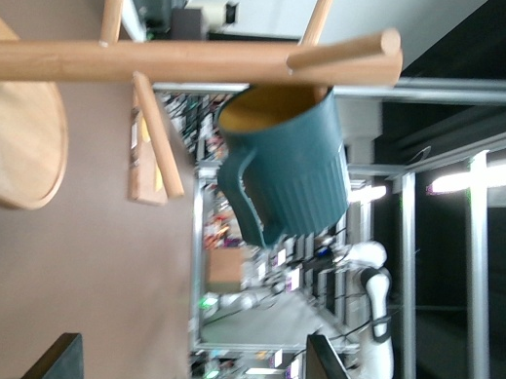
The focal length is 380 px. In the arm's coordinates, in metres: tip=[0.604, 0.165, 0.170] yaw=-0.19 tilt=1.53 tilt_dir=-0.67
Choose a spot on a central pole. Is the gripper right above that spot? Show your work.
Central pole: at (158, 60)
Where the gripper would land: left of the picture
Offset right in the picture ≈ 0.122 m
Offset up in the picture ≈ 0.092 m
Picture right, in the arm's axes = (cos(yaw), sin(yaw)) = (cos(-0.19), sin(-0.19)) = (0.982, -0.189)
Picture up, in the arm's axes = (-sin(yaw), cos(yaw)) = (0.189, 0.982)
Move = offset right * picture right + offset up * picture up = 0.122 * (0.982, -0.189) + 0.092 * (0.189, 0.982) = (0.137, 0.067) m
Goal = tip + move = (0.604, 0.165) + (0.137, 0.067) = (0.741, 0.232) m
Length of the move = sqrt(0.137^2 + 0.067^2) = 0.153 m
Lined up (within 0.02 m)? 0.153 >= 0.02, so no
